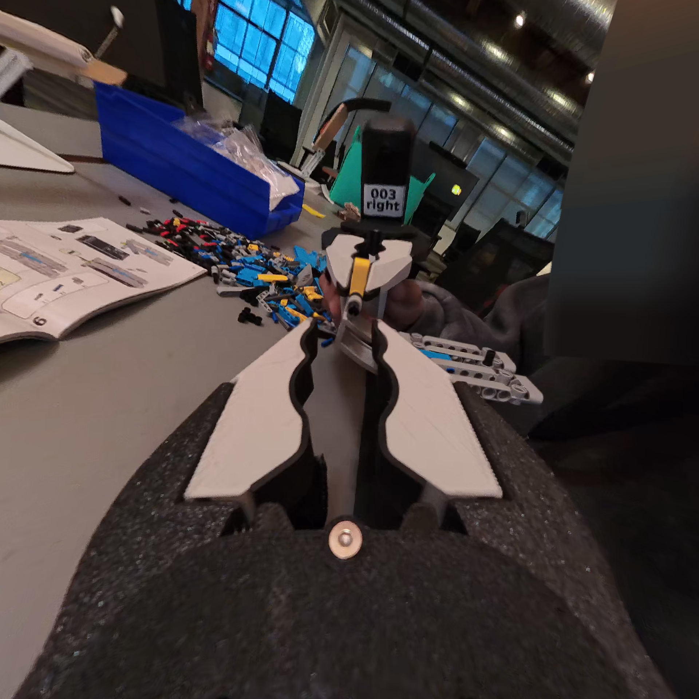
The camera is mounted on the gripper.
**Question:** The spot at 524,343 or the spot at 686,545, which one's closer?
**Answer:** The spot at 686,545.

**Question:** how far past the spot at 179,264 is the spot at 469,30, depth-wise
(Unit: cm) No need to be exact.
**Answer:** ~335 cm.

**Question:** the spot at 219,502 further than 10 cm from cam
Yes or no?
**Answer:** No.

